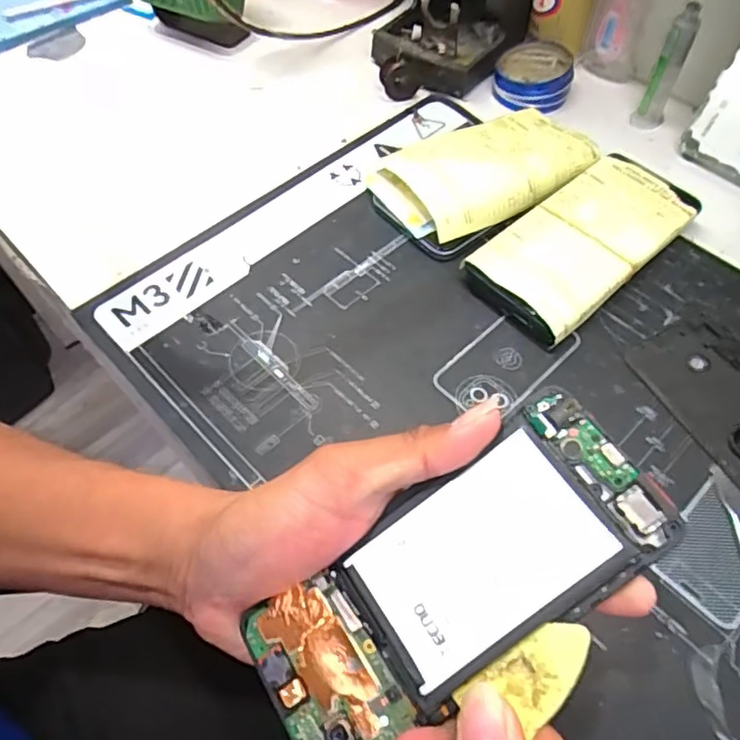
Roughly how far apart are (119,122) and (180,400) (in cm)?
36.0

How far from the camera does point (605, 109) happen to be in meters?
0.490

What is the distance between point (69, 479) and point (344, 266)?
0.210 m

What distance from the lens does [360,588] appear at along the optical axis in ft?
0.744

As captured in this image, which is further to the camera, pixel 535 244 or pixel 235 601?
pixel 535 244

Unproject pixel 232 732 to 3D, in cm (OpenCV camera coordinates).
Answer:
(-8.8, 23.1, 38.0)

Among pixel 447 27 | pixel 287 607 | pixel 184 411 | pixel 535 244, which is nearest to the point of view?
pixel 287 607

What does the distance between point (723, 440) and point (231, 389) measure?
0.900 ft

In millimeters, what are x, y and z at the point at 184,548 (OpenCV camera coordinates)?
(-74, 71, 237)

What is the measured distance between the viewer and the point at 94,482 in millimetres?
259

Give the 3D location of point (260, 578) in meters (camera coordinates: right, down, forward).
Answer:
(-0.041, 0.077, 0.221)

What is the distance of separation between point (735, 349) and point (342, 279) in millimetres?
241

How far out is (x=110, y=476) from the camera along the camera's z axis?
26.2 cm

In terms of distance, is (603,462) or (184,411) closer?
(603,462)

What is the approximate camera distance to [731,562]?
0.290 metres

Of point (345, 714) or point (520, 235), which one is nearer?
point (345, 714)

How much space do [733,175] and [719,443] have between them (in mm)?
220

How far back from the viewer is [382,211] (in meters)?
0.414

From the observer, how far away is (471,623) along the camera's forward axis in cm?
21.2

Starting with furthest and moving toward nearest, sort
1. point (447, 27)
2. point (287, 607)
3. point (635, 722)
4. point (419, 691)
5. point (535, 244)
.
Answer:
point (447, 27) → point (535, 244) → point (635, 722) → point (287, 607) → point (419, 691)

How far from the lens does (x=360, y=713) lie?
0.702 ft

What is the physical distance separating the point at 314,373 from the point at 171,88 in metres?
0.361

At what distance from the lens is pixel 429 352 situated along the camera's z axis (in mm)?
355
